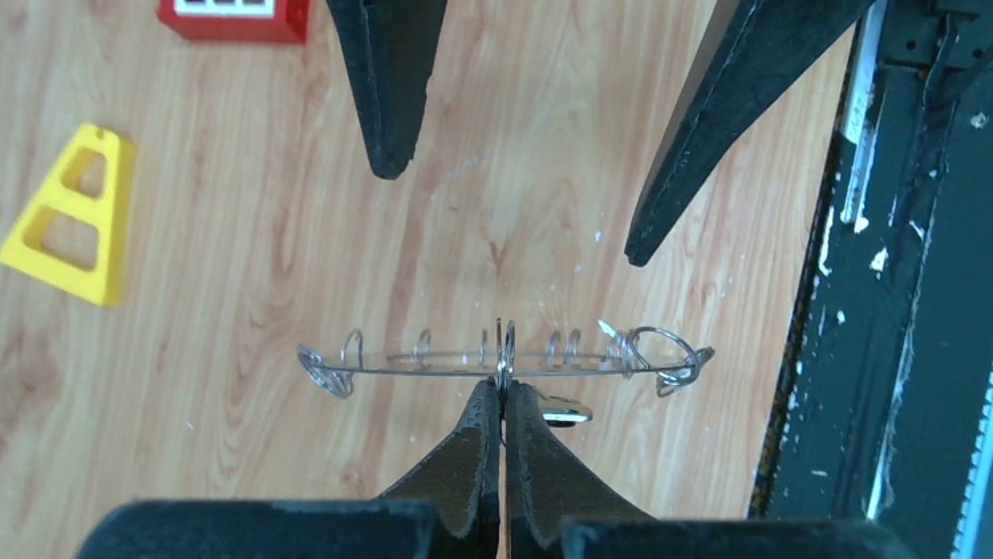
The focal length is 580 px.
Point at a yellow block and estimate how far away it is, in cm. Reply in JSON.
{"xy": [94, 284], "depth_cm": 42.6}
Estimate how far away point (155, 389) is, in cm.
43.7
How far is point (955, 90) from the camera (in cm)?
35.0
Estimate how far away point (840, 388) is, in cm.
37.9
